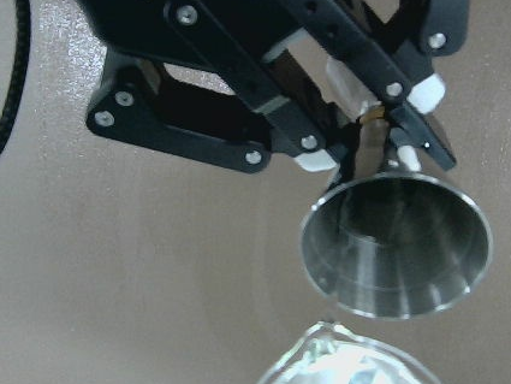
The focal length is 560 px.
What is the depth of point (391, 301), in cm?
15.1
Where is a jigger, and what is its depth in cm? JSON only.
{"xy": [396, 250], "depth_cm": 16.1}
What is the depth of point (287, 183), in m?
0.38
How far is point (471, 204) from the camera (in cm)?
12.8
